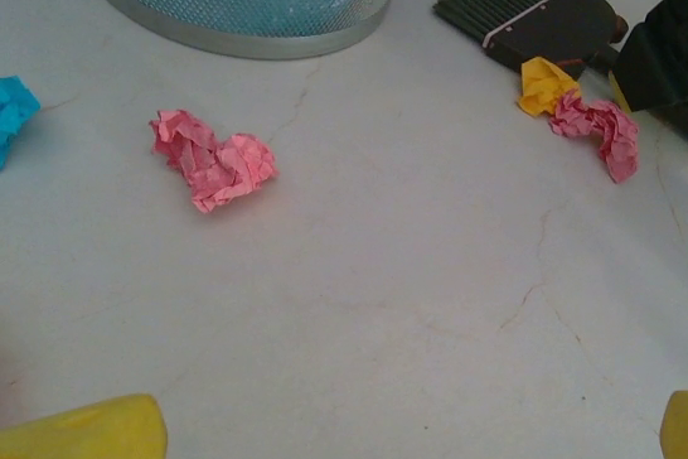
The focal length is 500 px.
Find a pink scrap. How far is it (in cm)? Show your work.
Position in the image: (224, 170)
Edge pixels: (182, 111), (244, 193)
Apparent span = sqrt((244 - 182)^2 + (193 - 111)^2) = 103 px
True span: about 5.1 cm
Distance from the camera = focal length * true span / apparent span = 500 * 5.1 / 103 = 24.8 cm
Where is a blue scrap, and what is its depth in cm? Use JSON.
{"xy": [18, 102], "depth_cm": 22.7}
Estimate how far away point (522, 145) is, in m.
0.332
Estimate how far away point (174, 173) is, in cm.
25.1
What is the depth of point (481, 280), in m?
0.266
